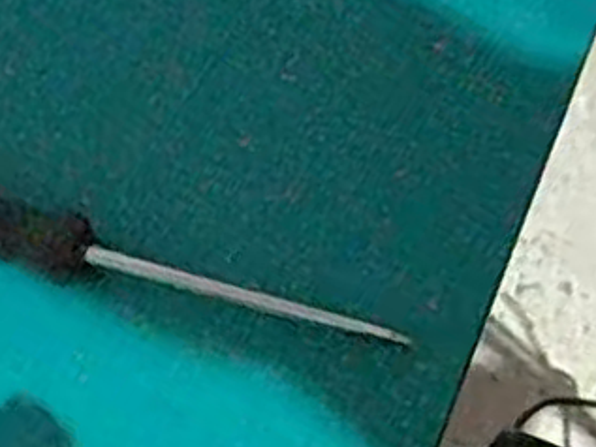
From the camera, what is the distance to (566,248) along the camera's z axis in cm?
114.1

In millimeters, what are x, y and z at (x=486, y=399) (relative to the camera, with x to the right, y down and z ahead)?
(180, 168, 1087)

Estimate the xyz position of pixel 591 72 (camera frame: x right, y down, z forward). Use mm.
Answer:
(312, -161, 1197)

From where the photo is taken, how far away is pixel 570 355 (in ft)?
3.648

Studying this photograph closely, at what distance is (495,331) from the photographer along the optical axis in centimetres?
111.5

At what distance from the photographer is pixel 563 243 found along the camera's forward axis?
1.145m

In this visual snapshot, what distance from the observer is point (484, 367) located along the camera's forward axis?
109.9 centimetres

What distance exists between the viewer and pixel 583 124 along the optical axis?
117.5 centimetres

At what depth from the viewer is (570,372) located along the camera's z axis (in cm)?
110.4

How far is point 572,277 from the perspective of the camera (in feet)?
3.724

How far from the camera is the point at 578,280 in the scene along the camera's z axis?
3.719ft
